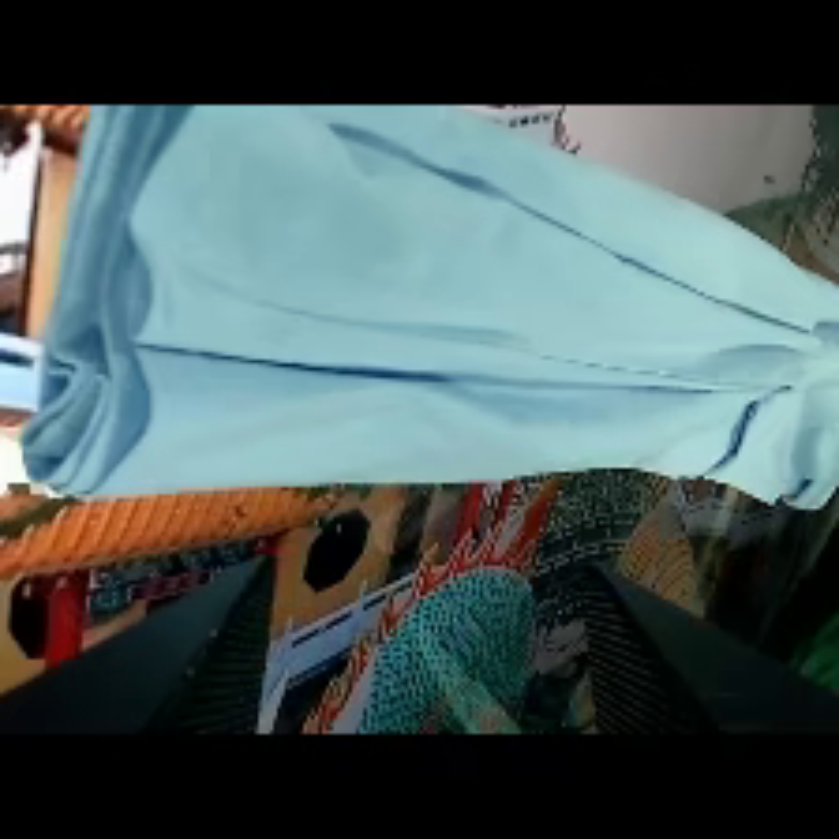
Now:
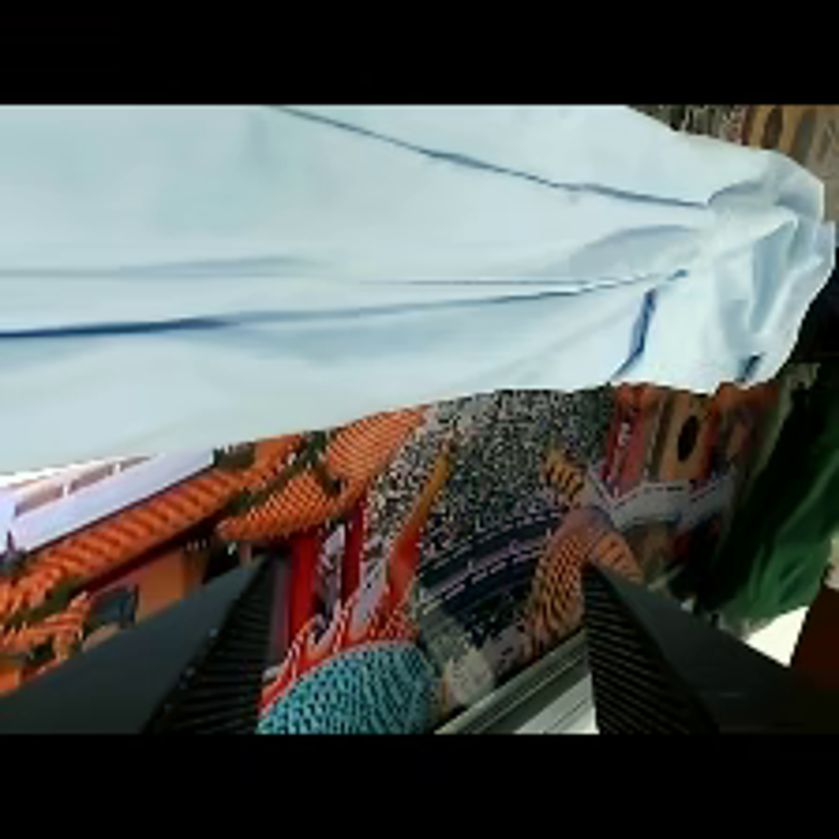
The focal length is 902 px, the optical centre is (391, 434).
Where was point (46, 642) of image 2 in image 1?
hidden
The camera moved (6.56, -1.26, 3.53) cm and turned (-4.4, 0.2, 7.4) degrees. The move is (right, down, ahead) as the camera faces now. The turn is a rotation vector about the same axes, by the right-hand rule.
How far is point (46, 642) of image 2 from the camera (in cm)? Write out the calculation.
Same point in image 1: hidden, so can't triangulate
Depth by eye ≈ 28.6 cm
